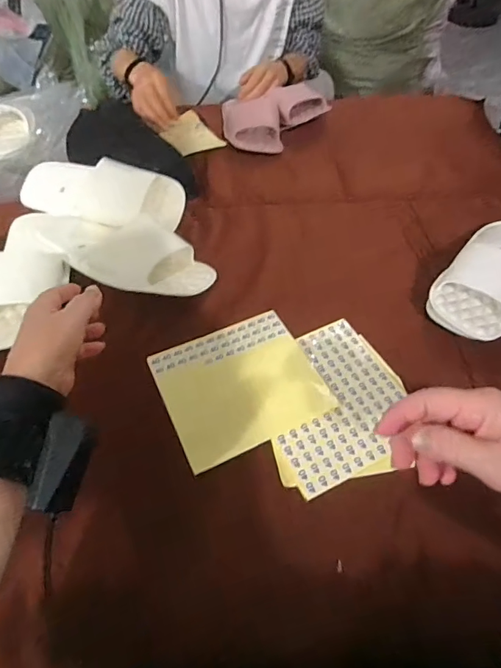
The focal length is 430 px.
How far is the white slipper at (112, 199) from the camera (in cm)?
65.7
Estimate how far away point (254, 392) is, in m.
0.480
